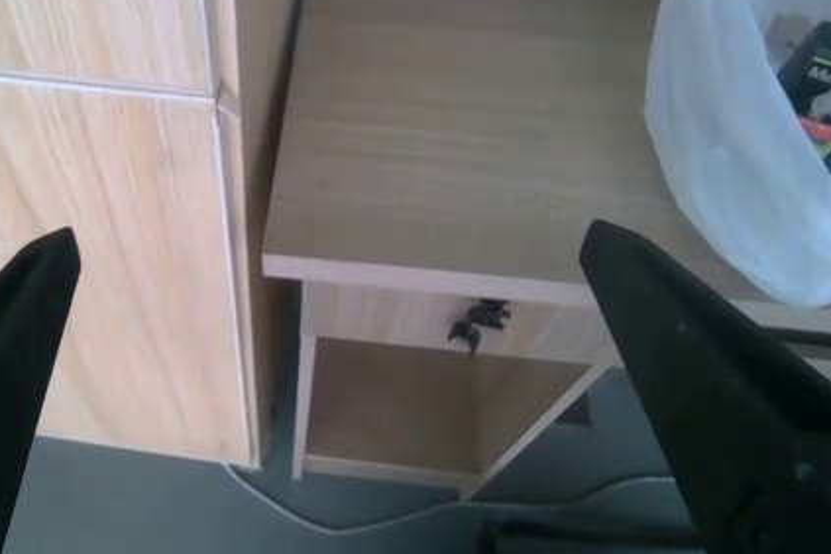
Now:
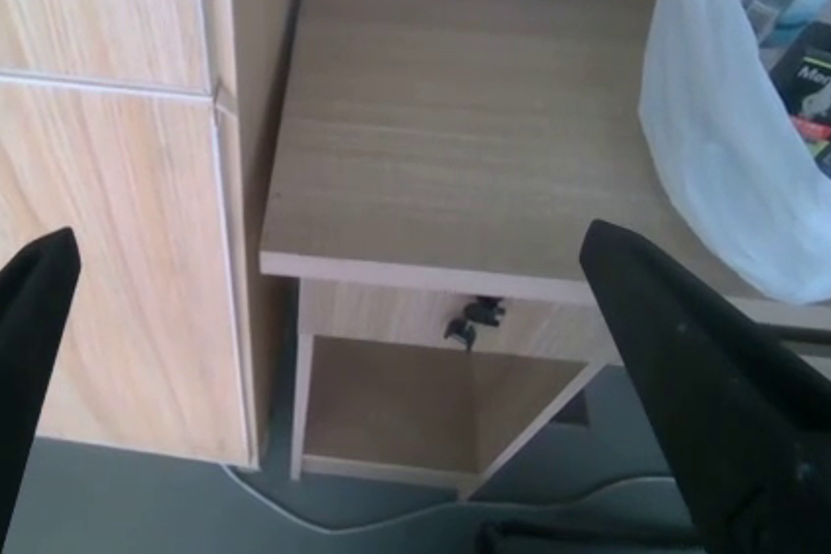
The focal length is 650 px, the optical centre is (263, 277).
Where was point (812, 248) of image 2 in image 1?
[821, 251]
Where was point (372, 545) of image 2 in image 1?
[373, 545]
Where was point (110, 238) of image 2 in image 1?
[111, 239]
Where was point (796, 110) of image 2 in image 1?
[805, 111]
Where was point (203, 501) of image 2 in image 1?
[204, 502]
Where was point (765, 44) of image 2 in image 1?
[772, 44]
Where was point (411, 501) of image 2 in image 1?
[413, 502]
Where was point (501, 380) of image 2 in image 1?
[504, 380]
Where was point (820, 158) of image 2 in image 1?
[829, 159]
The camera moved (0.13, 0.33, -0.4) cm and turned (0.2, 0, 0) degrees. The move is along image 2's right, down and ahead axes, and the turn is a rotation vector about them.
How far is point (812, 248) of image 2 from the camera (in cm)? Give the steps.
In image 1: (821, 251)
Lens distortion: too large to triangulate
Depth by eye ~ 38.1 cm
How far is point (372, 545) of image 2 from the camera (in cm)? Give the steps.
In image 1: (373, 545)
Lens distortion: small
Without the rotation = (373, 545) rotated by (-0.2, 0, 0) degrees = (373, 548)
Parallax in y = 548 - 545 = 3 px, too small to triangulate
Depth by eye ~ 103.6 cm
